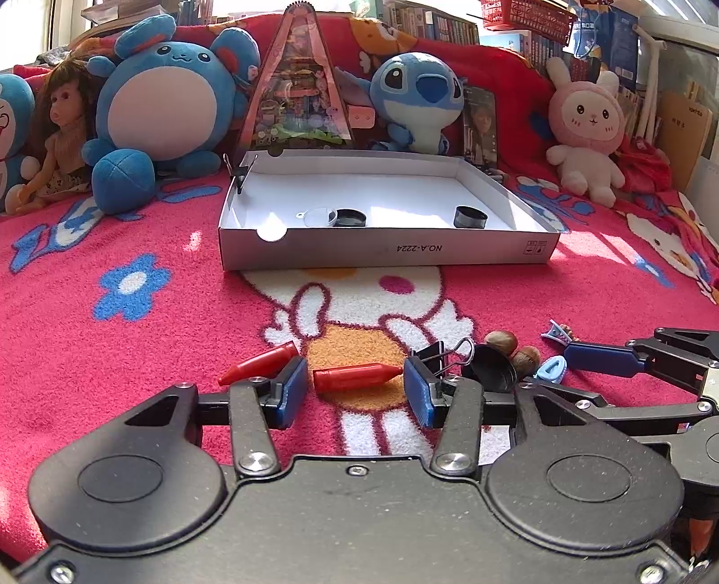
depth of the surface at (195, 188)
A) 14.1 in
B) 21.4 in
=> A
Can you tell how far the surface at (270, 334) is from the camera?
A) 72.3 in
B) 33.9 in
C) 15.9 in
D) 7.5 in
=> D
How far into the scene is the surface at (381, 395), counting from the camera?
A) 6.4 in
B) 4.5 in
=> A
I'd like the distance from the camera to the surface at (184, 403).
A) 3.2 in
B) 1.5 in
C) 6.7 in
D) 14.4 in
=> A
